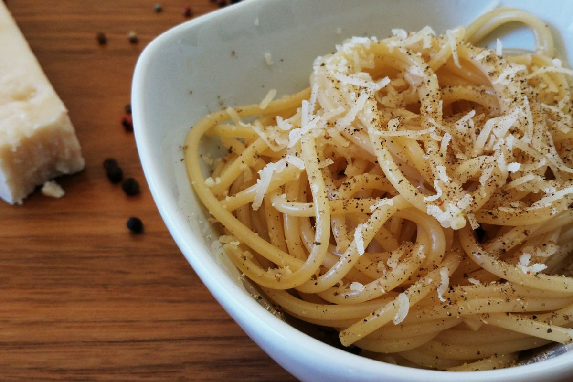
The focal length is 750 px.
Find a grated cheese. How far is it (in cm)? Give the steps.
Location: (269, 175)
Endpoints: (252, 207), (292, 155)
Apparent span = √((292 − 252)² + (207 − 155)²) = 66 px
Physical span ≈ 1.8 cm
Depth = focal length × physical span / apparent span = 750 × 1.8 / 66 = 20.5 cm
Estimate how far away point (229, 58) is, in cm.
23.8
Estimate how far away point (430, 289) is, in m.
0.20
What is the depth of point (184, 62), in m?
0.23
